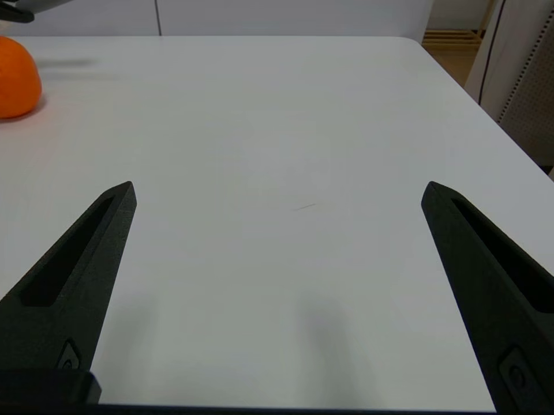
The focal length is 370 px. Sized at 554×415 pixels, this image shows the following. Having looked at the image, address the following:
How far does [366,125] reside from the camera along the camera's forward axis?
0.372 m

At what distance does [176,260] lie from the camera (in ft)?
0.764

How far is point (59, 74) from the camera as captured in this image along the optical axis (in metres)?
0.428

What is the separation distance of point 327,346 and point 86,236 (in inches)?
5.74

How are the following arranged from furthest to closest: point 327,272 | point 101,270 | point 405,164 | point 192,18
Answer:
1. point 192,18
2. point 405,164
3. point 327,272
4. point 101,270

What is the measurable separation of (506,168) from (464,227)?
0.872 feet

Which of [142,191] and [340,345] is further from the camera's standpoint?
[142,191]

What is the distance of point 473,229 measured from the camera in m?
0.109

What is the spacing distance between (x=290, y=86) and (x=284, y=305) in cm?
29.0

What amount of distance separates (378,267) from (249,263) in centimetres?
8.2

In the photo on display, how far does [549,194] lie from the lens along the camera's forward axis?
30.9 centimetres

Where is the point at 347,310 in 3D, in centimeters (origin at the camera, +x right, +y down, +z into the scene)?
(4.0, 5.9, 21.8)

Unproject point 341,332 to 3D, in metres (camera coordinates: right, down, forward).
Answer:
(0.035, 0.069, 0.208)

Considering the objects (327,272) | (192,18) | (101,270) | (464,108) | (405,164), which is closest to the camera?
(101,270)

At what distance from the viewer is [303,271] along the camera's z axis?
9.27 inches

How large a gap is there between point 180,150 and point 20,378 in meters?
0.278

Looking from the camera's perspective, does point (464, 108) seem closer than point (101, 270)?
No

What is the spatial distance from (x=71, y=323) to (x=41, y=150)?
0.952 feet

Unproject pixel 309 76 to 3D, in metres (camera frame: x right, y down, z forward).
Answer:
(0.038, -0.156, 0.452)

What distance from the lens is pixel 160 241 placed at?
24.4 cm

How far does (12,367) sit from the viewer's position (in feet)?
0.207

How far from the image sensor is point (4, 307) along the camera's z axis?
0.073 m

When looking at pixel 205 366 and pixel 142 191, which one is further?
pixel 142 191
